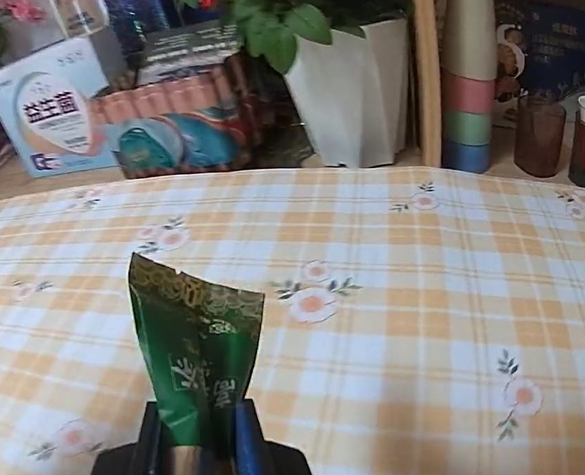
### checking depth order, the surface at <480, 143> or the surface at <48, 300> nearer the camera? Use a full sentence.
From the camera's viewpoint, the closer of the surface at <480, 143> and the surface at <48, 300> is the surface at <48, 300>.

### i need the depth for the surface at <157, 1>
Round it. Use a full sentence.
The surface at <157, 1> has a depth from the camera of 61cm.

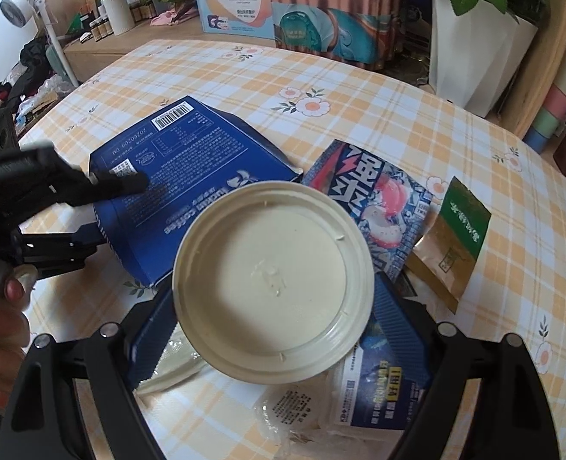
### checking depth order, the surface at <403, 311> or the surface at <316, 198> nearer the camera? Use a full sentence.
From the camera's viewpoint, the closer of the surface at <403, 311> and the surface at <316, 198> is the surface at <403, 311>.

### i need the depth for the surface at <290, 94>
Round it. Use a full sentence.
The surface at <290, 94> has a depth from the camera of 28cm.

